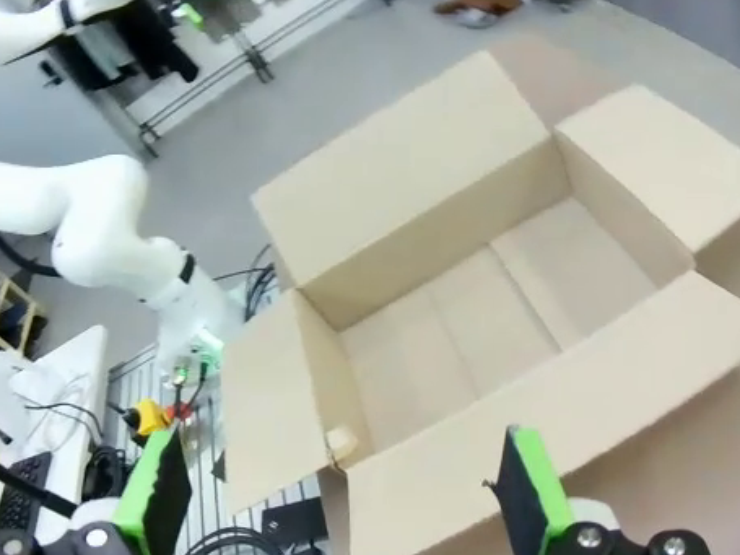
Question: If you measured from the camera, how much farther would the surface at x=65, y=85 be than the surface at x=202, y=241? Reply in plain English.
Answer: Looks like 55.3 cm.

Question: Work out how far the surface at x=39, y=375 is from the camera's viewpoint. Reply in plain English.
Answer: Depth: 118.6 cm.

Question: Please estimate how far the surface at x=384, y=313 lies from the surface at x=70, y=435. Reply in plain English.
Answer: Just about 70.8 cm.

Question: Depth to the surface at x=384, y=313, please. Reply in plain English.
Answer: Somewhere near 71.2 cm.

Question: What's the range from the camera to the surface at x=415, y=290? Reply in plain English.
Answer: The depth is 71.3 cm.

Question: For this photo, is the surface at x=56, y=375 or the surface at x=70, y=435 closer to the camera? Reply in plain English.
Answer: The surface at x=70, y=435 is nearer the lens.

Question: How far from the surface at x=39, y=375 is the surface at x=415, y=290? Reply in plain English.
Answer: The distance is about 97.1 cm.

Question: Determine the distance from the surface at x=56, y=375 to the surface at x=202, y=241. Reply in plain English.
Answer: My estimate is 176.6 cm.

